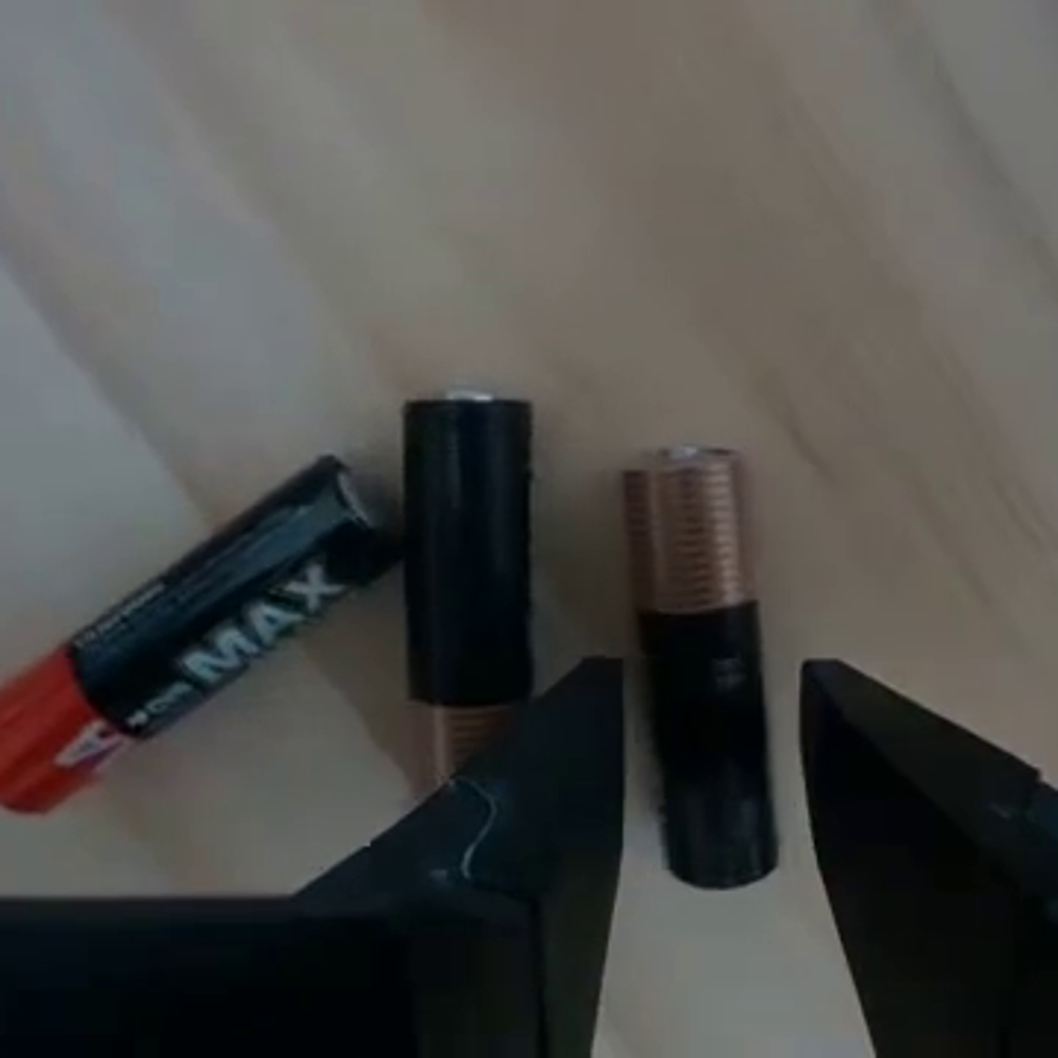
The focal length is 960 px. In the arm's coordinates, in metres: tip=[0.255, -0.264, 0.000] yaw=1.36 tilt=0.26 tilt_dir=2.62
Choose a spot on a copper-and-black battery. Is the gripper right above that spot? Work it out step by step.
Copper-and-black battery: at (692, 662)
Spot straight below the gripper: (704, 698)
Offset right in the picture ≈ -0.001 m
Offset up in the picture ≈ 0.004 m
Picture right, in the arm's axes = (cos(yaw), sin(yaw)) = (cos(1.36), sin(1.36)) = (0.209, 0.978)
Picture up, in the arm's axes = (-sin(yaw), cos(yaw)) = (-0.978, 0.209)
Move = offset right × picture right + offset up × picture up = -0.001 × (0.209, 0.978) + 0.004 × (-0.978, 0.209) = (-0.004, 0.000) m
Target = tip + move = (0.255, -0.264) + (-0.004, 0.000) = (0.251, -0.264) m
Length of the move = √((-0.004)² + 0.000²) = 0.004 m
Lined up (within 0.02 m)? 0.004 < 0.02, so yes
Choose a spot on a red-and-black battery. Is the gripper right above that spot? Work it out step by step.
Red-and-black battery: at (183, 674)
Spot straight below the gripper: (704, 698)
Offset right in the picture ≈ -0.056 m
Offset up in the picture ≈ 0.004 m
Picture right, in the arm's axes = (cos(yaw), sin(yaw)) = (cos(1.36), sin(1.36)) = (0.209, 0.978)
Picture up, in the arm's axes = (-sin(yaw), cos(yaw)) = (-0.978, 0.209)
Move = offset right × picture right + offset up × picture up = -0.056 × (0.209, 0.978) + 0.004 × (-0.978, 0.209) = (-0.016, -0.054) m
Target = tip + move = (0.255, -0.264) + (-0.016, -0.054) = (0.239, -0.318) m
Length of the move = √((-0.016)² + (-0.054)²) = 0.056 m
Lined up (within 0.02 m)? 0.056 ≥ 0.02, so no
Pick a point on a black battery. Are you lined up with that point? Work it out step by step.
Black battery: at (465, 559)
Spot straight below the gripper: (704, 698)
Offset right in the picture ≈ -0.026 m
Offset up in the picture ≈ 0.017 m
Picture right, in the arm's axes = (cos(yaw), sin(yaw)) = (cos(1.36), sin(1.36)) = (0.209, 0.978)
Picture up, in the arm's axes = (-sin(yaw), cos(yaw)) = (-0.978, 0.209)
Move = offset right × picture right + offset up × picture up = -0.026 × (0.209, 0.978) + 0.017 × (-0.978, 0.209) = (-0.022, -0.022) m
Target = tip + move = (0.255, -0.264) + (-0.022, -0.022) = (0.233, -0.286) m
Length of the move = √((-0.022)² + (-0.022)²) = 0.031 m
Lined up (within 0.02 m)? 0.031 ≥ 0.02, so no
